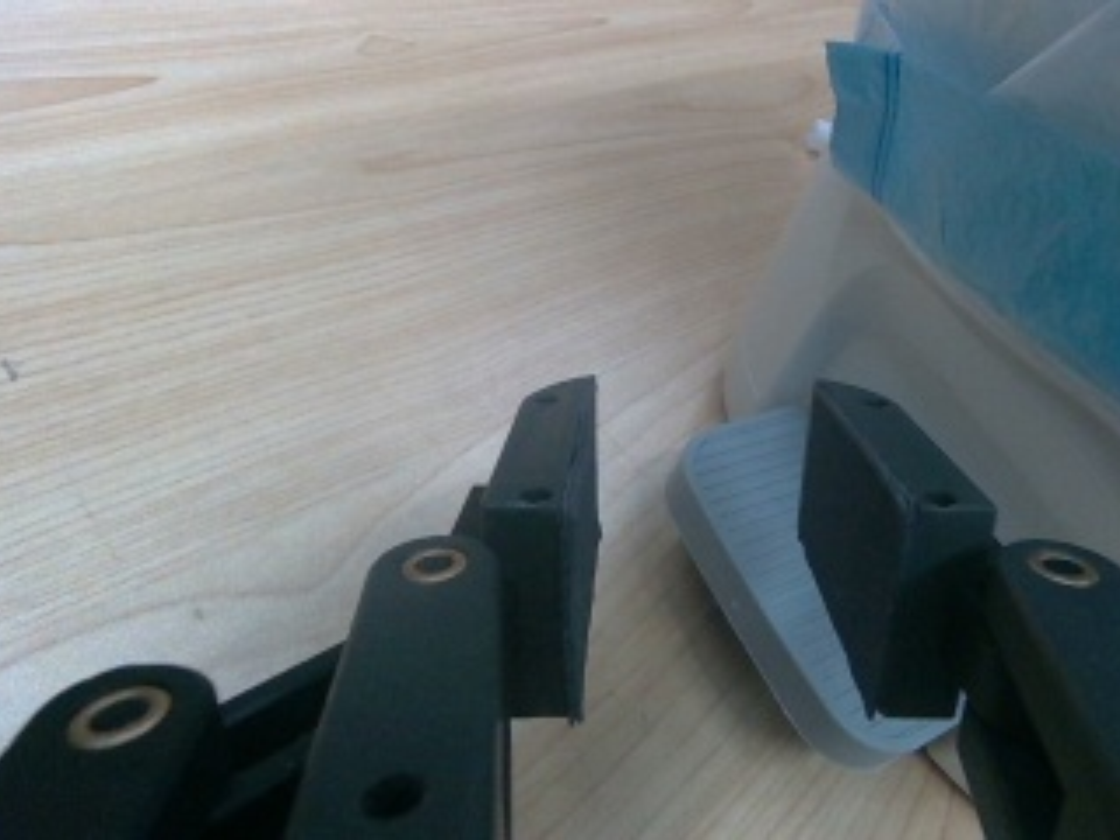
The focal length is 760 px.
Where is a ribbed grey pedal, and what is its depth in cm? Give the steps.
Position in the image: (740, 474)
Edges: (722, 429), (880, 765)
Size in pixels = √((880 − 722)² + (765 − 429)²) = 371 px
True size ≈ 6.4 cm
Depth = focal length × true size ÷ size in pixels = 760 × 6.4 ÷ 371 = 13.1 cm
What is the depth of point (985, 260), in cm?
10.5
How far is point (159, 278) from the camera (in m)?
0.172
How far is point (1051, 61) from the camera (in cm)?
8.7
